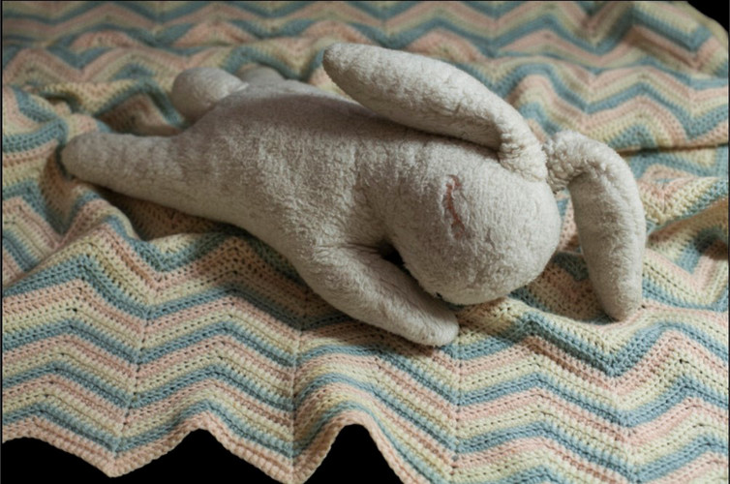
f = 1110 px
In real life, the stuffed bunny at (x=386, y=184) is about 33.0cm long.
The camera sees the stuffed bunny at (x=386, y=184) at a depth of 62.1cm.
